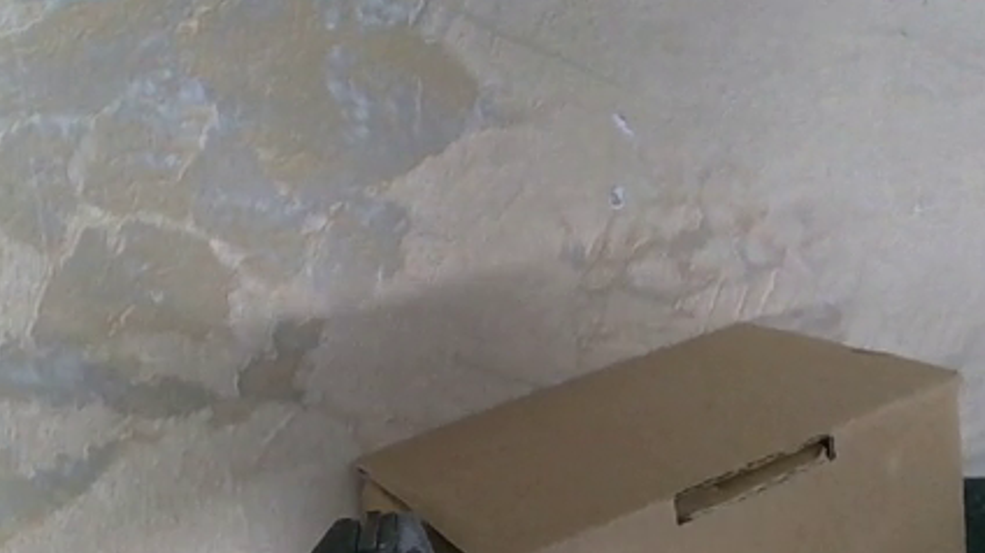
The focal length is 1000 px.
Q: If you kept only the pixel columns with index below width / 2, would the part of the box seen at (695, 512) still be visible?
1) yes
2) no
A: 2) no
Q: If the goal is to get the box seen at (695, 512) farther from the photo's vertical midline, should I tap its right or left side?
1) right
2) left
A: 2) left
